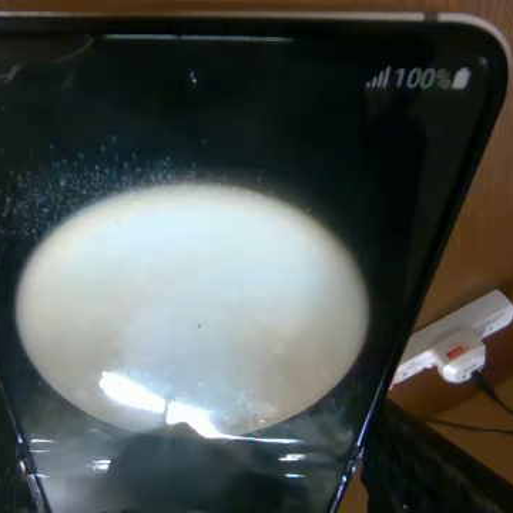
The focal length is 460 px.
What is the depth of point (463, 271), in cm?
45.6
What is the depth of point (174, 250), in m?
0.07
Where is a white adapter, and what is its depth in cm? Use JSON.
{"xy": [446, 346], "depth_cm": 49.6}
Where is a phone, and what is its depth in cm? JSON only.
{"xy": [130, 128], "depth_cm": 6.1}
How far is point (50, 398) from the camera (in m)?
0.09
